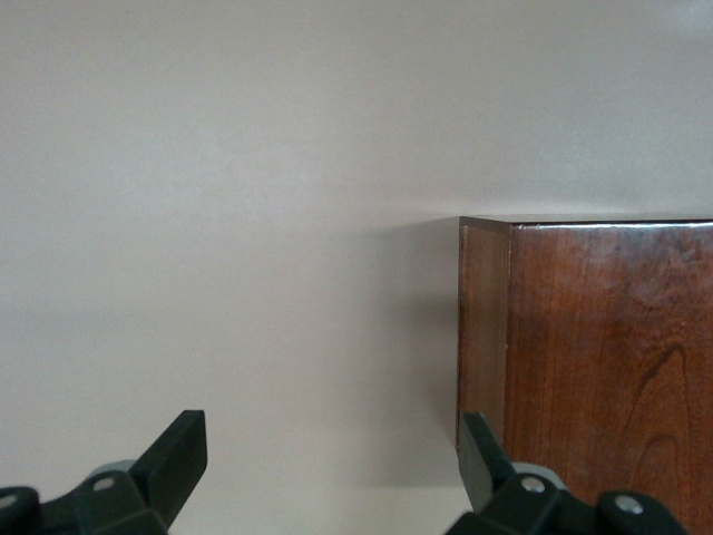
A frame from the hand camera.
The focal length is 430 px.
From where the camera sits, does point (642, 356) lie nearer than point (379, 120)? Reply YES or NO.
YES
